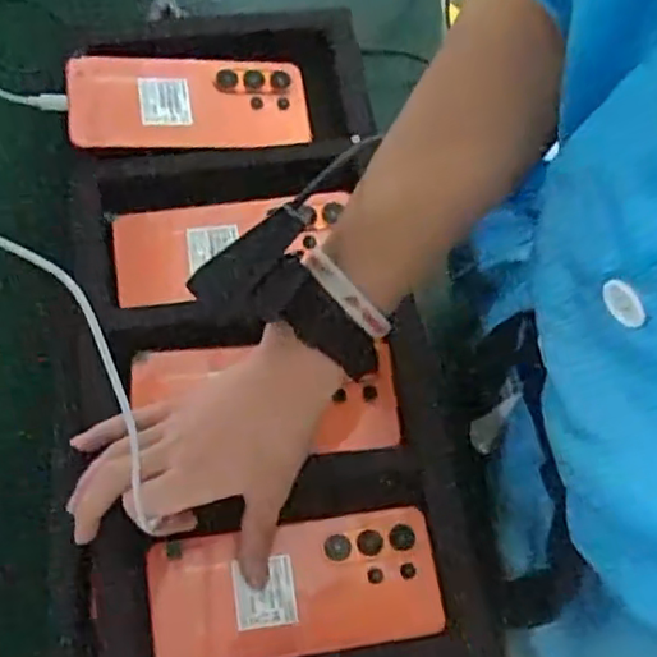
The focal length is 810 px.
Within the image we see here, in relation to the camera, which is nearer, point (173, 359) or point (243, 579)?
point (243, 579)

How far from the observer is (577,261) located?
1.094 ft

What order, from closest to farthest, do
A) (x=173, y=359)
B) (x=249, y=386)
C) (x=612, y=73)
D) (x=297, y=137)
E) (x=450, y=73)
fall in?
(x=612, y=73), (x=450, y=73), (x=249, y=386), (x=173, y=359), (x=297, y=137)

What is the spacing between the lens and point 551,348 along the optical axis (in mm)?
368

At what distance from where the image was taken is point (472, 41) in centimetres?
41.0

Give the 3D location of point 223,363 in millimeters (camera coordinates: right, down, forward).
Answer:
(-70, 24, 533)

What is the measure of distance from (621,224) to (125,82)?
1.352 feet

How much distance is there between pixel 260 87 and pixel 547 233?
32.0 centimetres

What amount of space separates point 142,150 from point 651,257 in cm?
39.4

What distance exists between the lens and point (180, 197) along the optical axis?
0.580m

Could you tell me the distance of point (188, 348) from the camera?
53.1 centimetres

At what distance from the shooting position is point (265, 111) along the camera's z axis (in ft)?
2.000

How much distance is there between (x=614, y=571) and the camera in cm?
35.5

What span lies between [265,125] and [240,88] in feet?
0.118

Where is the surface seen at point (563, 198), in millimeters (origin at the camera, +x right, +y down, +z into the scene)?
(99, -55, 350)

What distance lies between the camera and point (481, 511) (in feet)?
1.896

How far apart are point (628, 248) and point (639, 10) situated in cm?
8.1

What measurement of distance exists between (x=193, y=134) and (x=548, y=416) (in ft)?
1.122

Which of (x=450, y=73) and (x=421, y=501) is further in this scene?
(x=421, y=501)

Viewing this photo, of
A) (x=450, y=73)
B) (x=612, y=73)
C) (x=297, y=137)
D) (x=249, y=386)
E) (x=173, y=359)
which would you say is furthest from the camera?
(x=297, y=137)

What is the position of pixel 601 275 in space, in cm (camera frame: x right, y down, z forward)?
(10.4, -2.0, 31.4)

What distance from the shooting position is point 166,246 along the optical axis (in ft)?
1.883

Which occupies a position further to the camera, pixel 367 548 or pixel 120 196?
pixel 120 196
